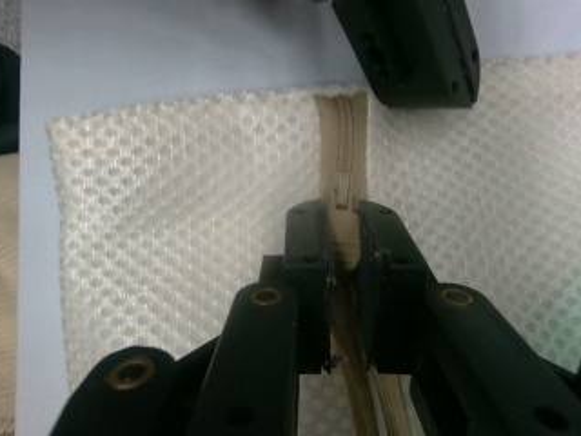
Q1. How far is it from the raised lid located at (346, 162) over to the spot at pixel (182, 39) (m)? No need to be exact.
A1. No raised lid in this image.

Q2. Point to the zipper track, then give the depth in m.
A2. (342, 122), 0.10 metres

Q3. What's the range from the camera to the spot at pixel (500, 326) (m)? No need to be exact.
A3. 0.06

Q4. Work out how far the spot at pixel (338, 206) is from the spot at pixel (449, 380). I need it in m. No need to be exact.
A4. 0.05

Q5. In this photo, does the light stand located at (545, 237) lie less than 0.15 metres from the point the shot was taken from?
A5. Not in frame.

